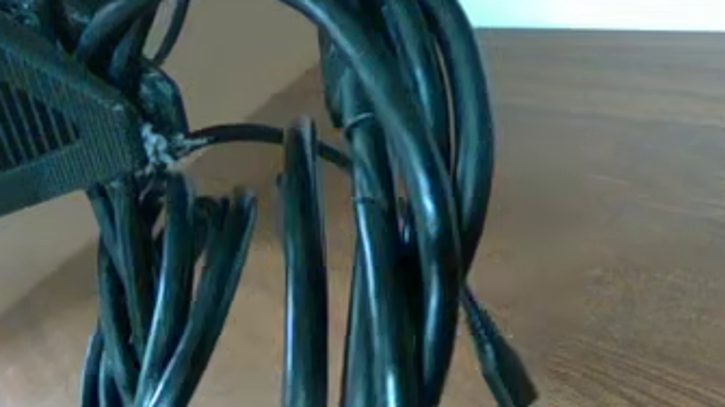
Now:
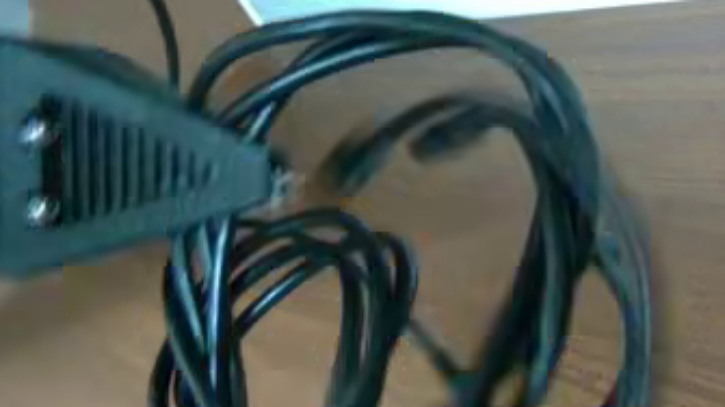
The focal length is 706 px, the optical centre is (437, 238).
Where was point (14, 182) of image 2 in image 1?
moved
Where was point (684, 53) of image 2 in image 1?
out of view
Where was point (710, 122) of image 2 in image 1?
out of view
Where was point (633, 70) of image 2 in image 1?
out of view
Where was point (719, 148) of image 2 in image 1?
out of view
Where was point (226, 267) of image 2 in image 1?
moved
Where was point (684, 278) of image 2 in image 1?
out of view
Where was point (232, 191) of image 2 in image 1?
moved
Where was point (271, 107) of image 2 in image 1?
moved
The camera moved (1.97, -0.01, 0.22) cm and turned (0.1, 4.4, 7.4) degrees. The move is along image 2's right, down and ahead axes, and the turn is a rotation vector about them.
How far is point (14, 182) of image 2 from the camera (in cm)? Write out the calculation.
Match in image 1: it moved, so can't triangulate
Estimated depth ~ 19.0 cm
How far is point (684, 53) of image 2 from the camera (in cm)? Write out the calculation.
Match in image 1: out of view, so can't triangulate
Estimated depth ~ 60.6 cm
